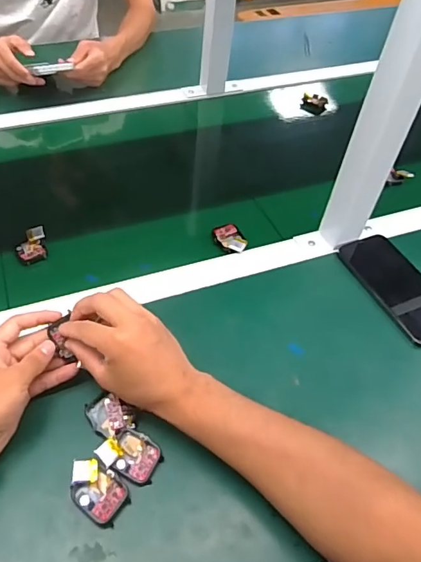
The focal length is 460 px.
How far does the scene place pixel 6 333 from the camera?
42.8 cm

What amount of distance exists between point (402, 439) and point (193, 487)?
217 millimetres

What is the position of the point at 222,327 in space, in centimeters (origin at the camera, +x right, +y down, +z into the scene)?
(1.2, 5.2, 54.4)

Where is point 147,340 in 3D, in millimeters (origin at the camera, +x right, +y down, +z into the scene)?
(-56, 51, 409)

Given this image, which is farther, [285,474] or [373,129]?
[373,129]

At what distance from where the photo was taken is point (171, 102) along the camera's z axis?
85.5 cm

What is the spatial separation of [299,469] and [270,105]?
0.70 m

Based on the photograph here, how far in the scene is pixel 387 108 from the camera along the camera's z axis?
478 millimetres

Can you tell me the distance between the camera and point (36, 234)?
0.59 m

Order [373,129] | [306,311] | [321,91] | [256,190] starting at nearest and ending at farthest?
[373,129] < [306,311] < [321,91] < [256,190]

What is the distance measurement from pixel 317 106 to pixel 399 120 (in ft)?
1.33

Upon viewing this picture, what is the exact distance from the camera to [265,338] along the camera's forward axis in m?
0.53

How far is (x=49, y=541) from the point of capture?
0.40 m

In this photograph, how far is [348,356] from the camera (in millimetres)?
532

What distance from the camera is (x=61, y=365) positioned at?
1.510ft

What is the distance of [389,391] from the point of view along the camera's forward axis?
1.699ft

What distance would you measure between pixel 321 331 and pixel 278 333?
5.0 centimetres

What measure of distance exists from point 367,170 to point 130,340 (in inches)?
13.07

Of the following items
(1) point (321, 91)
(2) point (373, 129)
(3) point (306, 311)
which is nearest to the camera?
(2) point (373, 129)

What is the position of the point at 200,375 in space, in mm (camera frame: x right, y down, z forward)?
(-11, 85, 435)

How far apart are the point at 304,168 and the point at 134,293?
0.52m

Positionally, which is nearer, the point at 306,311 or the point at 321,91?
the point at 306,311
